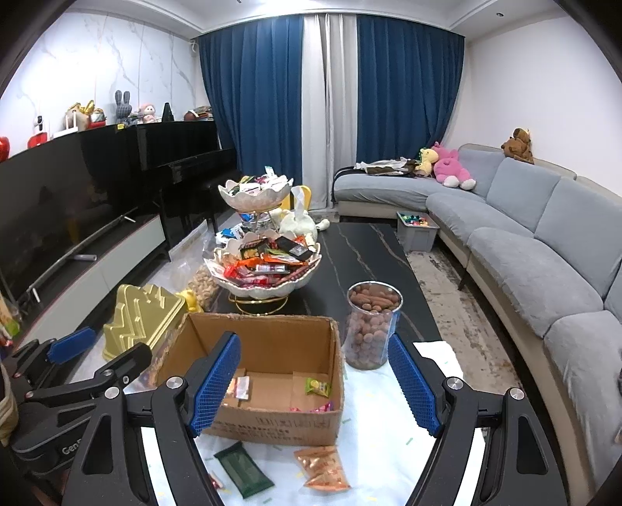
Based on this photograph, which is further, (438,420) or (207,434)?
(207,434)

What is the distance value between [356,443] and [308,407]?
0.329ft

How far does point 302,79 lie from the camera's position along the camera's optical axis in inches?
73.87

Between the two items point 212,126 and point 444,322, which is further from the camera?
point 212,126

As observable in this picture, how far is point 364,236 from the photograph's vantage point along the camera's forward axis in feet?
3.07

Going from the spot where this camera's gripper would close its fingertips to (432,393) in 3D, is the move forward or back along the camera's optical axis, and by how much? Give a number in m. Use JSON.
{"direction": "back", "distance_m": 0.059}

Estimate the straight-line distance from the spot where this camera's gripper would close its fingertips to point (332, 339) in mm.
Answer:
209

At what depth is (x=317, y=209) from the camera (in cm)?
248.3

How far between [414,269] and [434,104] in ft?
6.33

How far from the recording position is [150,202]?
1468 mm

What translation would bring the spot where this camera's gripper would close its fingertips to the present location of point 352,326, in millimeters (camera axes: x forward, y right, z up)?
(270, 63, -63)

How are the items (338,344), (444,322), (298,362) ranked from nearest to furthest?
(338,344) → (298,362) → (444,322)

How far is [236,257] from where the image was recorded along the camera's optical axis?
0.62m

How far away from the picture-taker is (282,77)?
1866 millimetres

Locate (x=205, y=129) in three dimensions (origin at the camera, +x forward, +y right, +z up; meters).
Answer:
(2.089, -1.184, 1.494)

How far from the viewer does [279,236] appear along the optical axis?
2.200 feet

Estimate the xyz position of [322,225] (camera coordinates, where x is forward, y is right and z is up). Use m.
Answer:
(0.972, 0.034, 0.173)

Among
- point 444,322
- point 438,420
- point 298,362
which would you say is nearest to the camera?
point 438,420

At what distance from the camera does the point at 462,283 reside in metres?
1.24

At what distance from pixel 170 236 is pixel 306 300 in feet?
5.09

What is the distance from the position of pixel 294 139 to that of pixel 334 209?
0.85m

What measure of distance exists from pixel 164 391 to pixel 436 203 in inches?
70.24

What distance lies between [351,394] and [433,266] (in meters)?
1.36

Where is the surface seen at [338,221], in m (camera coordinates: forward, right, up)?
(2.136, 0.212, 0.422)

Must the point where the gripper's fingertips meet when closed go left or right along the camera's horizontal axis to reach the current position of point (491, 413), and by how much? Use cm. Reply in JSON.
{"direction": "right", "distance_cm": 6.3}

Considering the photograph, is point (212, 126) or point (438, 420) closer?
point (438, 420)

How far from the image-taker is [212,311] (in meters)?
0.57
